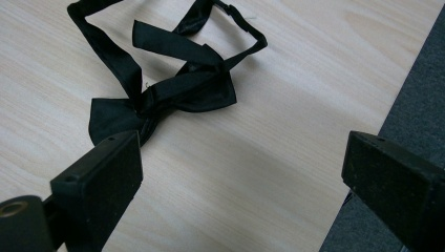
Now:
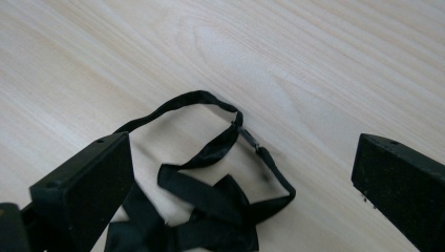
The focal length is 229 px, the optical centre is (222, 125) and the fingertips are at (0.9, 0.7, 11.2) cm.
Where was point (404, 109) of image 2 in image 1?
out of view
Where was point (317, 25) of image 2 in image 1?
out of view
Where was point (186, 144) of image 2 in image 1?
[161, 24]
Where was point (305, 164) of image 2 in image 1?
[278, 31]
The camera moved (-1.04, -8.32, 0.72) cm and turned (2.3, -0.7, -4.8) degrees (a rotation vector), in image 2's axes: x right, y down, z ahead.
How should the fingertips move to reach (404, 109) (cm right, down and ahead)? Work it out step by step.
Same point in image 1: out of view, so can't triangulate
Estimated depth ~ 16.1 cm
Right of the camera ~ 13.0 cm
Down from the camera ~ -1.1 cm
From the fingertips = (right, down, depth) - fingertips = (13.0, -1.1, 16.1) - (0.9, 0.7, 11.2) = (12.1, -1.8, 4.9) cm
Would the fingertips close on that exact spot? no
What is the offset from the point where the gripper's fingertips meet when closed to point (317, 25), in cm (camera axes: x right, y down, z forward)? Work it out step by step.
Same point in image 1: out of view, so can't triangulate
Estimated depth ~ 16.9 cm
Right of the camera = (x - centre x) * depth / focal length = (317 - 222) * 16.9 / 229 = 7.0 cm
Down from the camera = (y - centre y) * depth / focal length = (25 - 125) * 16.9 / 229 = -7.4 cm
From the fingertips = (right, down, depth) - fingertips = (7.0, -7.4, 16.9) - (0.9, 0.7, 11.2) = (6.1, -8.1, 5.7) cm
Would the fingertips close on that exact spot? no
